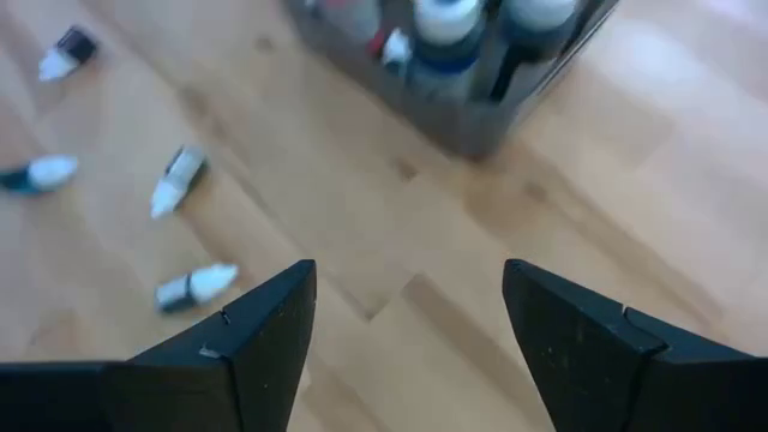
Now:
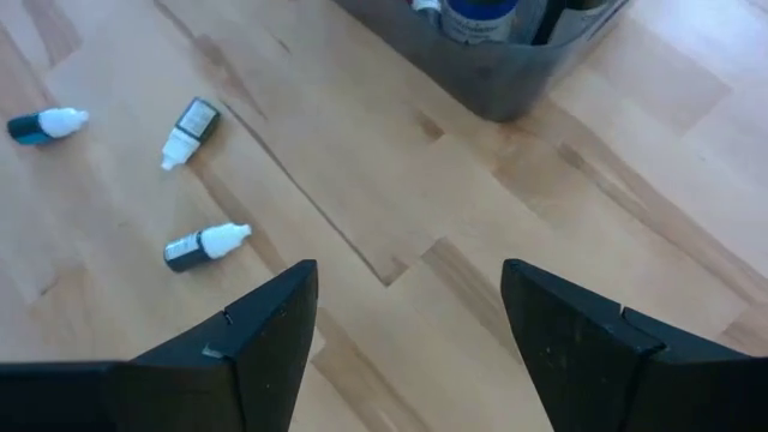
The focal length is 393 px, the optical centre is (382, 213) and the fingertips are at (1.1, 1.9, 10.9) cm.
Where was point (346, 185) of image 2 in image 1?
[327, 225]
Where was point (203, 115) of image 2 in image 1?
[191, 163]
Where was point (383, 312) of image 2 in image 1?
[367, 344]
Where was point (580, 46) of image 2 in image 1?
[531, 99]
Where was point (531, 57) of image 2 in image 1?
[487, 112]
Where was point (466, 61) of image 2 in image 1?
[431, 111]
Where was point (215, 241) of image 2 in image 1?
[204, 283]
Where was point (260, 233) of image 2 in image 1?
[246, 273]
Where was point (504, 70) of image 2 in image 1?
[464, 121]
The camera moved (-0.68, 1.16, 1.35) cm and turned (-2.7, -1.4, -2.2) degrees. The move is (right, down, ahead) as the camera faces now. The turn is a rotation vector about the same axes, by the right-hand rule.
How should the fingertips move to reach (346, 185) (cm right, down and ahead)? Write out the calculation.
Same point in image 1: (327, 225)
Lens distortion: small
Without the rotation = (327, 225) rotated by (2.7, 1.4, 2.2) degrees = (337, 205)
Disparity in y = 205 - 185 = 20 px
Pixels from centre = 205 - 213 = -8 px
Depth = (focal length · move down - pixels from centre · move ahead) / disparity = (393 · 1.16 - (-8) · 1.35) / 20 = (455.88 - (-10.8)) / 20 = 466.68 / 20 = 23.3 cm
Right of the camera = (x - centre x) · depth / focal length = (346 - 382) · 23.3 / 393 = -2.1 cm
Down from the camera = (y - centre y) · depth / focal length = (185 - 213) · 23.3 / 393 = -1.7 cm
From the fingertips = (right, down, depth) - fingertips = (-2.1, -1.7, 23.3) - (1.1, 1.9, 10.9) = (-3.2, -3.6, 12.4) cm
If I closed now, would that point be between the fingertips? no
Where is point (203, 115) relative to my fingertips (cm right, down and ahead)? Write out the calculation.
Same point in image 1: (191, 163)
Lens distortion: small
Without the rotation = (191, 163) rotated by (2.7, 1.4, 2.2) degrees = (204, 138)
Disparity in y = 138 - 115 = 23 px
Pixels from centre = 138 - 213 = -75 px
Depth = (focal length · move down - pixels from centre · move ahead) / disparity = (393 · 1.16 - (-75) · 1.35) / 23 = (455.88 - (-101.25)) / 23 = 557.13 / 23 = 24.2 cm
Right of the camera = (x - centre x) · depth / focal length = (203 - 382) · 24.2 / 393 = -11.0 cm
Down from the camera = (y - centre y) · depth / focal length = (115 - 213) · 24.2 / 393 = -6.0 cm
From the fingertips = (right, down, depth) - fingertips = (-11.0, -6.0, 24.2) - (1.1, 1.9, 10.9) = (-12.1, -7.9, 13.3) cm
If I closed now, would that point be between the fingertips? no
